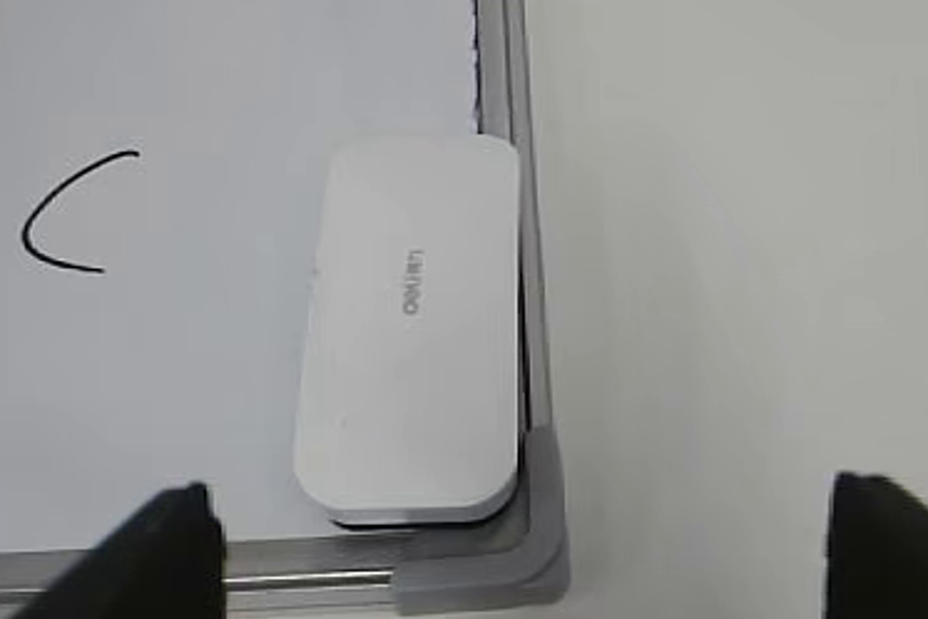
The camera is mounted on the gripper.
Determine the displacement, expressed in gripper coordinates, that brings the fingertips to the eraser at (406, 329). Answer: left 2.9cm, then down 7.9cm, then forward 22.1cm
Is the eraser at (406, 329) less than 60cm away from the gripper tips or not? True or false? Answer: true
